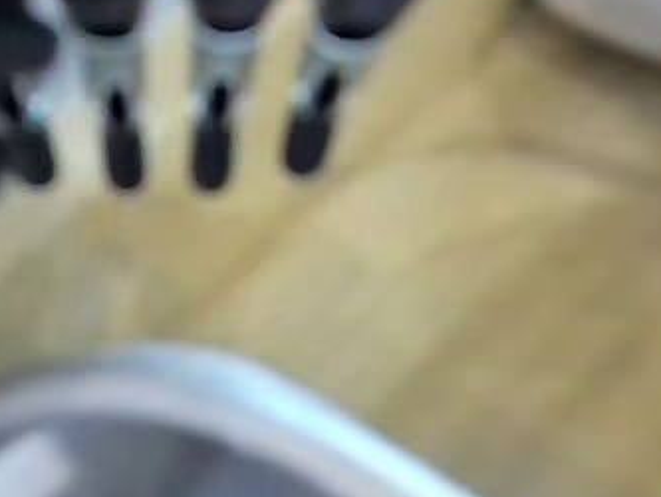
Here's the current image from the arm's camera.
How far off is pixel (405, 418) from pixel (372, 221), in cm?
Around 7.3 centimetres.

Is it pixel (372, 221) or pixel (20, 410) that's closer to the camera?
The nearer one is pixel (20, 410).

Could you figure out which of pixel (175, 368) and pixel (451, 482) is farther away?
Pixel (451, 482) is further.

Please give distance of pixel (175, 368) from pixel (253, 46). In cm, please.
I get 5.6 centimetres.

Looking at this photo, what's the depth of pixel (636, 416), in cm?
21.6 centimetres or so.

Depth reading at pixel (405, 418), in cm?
Looks like 20.7 centimetres.

